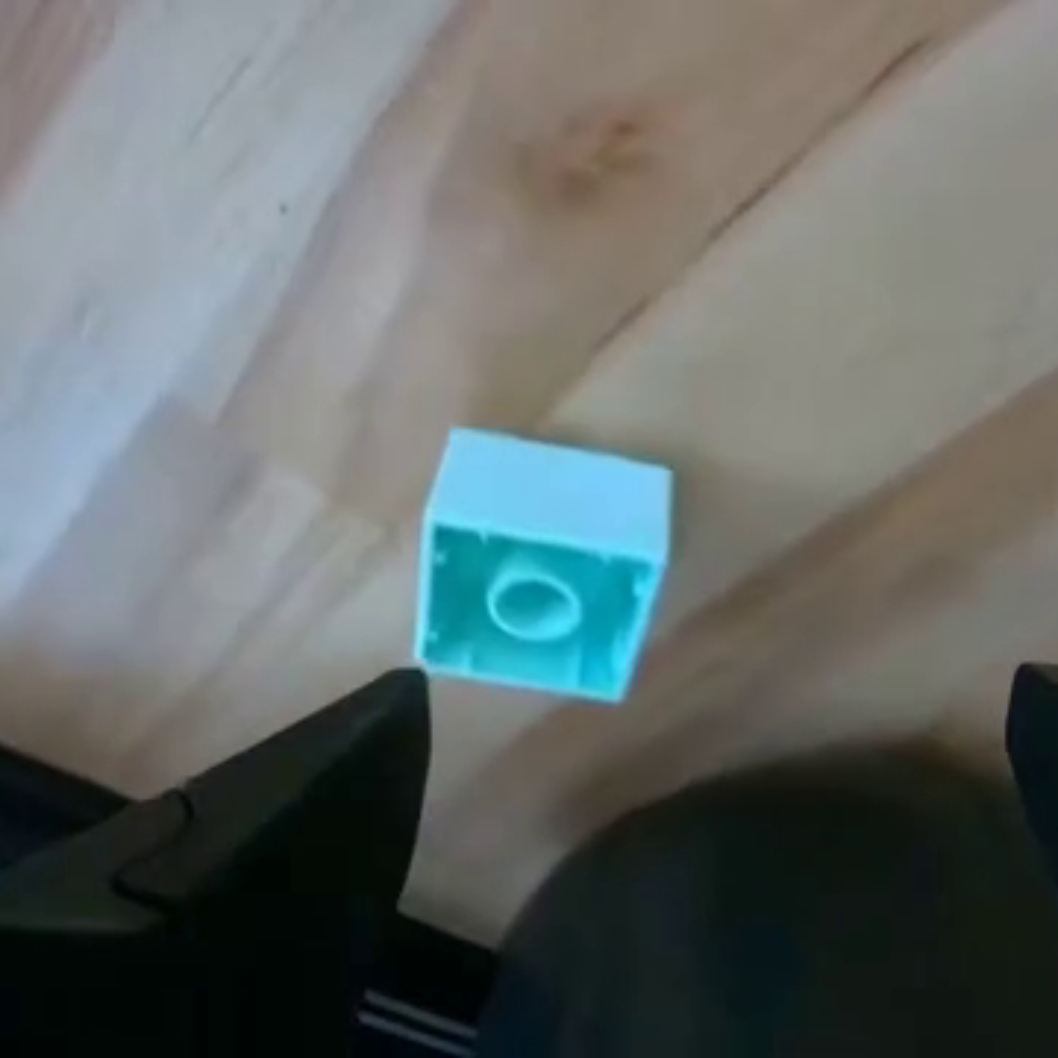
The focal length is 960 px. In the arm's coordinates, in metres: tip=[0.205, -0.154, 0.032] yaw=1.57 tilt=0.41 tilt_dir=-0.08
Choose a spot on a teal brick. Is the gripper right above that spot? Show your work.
Teal brick: pixel (548, 559)
Spot straight below the gripper: (717, 460)
Offset right in the picture: about -0.023 m
Offset up in the picture: about -0.002 m
Picture right, in the arm's axes = (cos(yaw), sin(yaw)) = (cos(1.57), sin(1.57)) = (0.001, 1.000)
Picture up, in the arm's axes = (-sin(yaw), cos(yaw)) = (-1.000, 0.001)
Move = offset right * picture right + offset up * picture up = -0.023 * (0.001, 1.000) + (-0.002) * (-1.000, 0.001) = (0.002, -0.023) m
Target = tip + move = (0.205, -0.154) + (0.002, -0.023) = (0.207, -0.177) m
Distance to move = sqrt(0.002^2 + (-0.023)^2) = 0.023 m
Lined up (within 0.02 m)? 0.023 >= 0.02, so no
